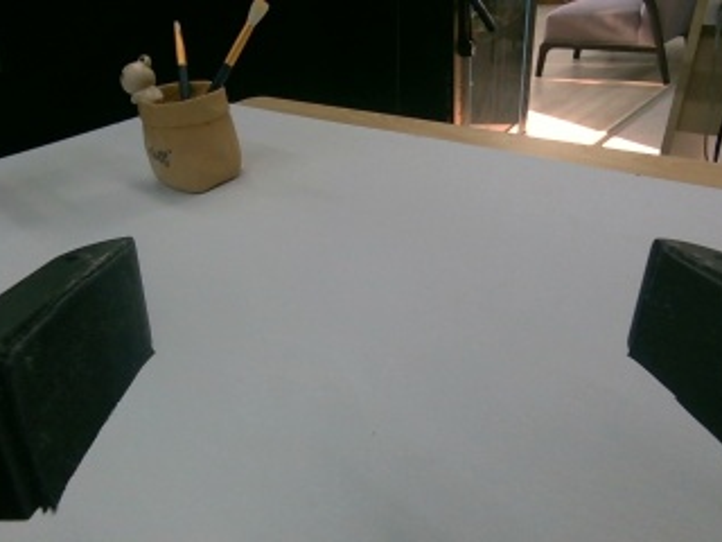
Operator: What is the direct line distance between the holder at pixel 190,136 and the surface at 414,488? Use cm.
Robot: Approx. 32.5 centimetres
Operator: Depth reading at the surface at 558,77? Use cm.
Robot: Approx. 319.5 centimetres
Operator: Camera distance of the holder at pixel 190,136? Use cm.
Robot: Approx. 38.9 centimetres
Operator: depth from camera for the surface at 91,107
Use cm.
Robot: Approx. 116.5 centimetres
Operator: Which is nearer to us in this shot, the surface at 538,292 or the surface at 414,488?
Robot: The surface at 414,488
Operator: What's the distance to the surface at 689,448 from the camera position? Use cm.
Robot: Approx. 16.7 centimetres
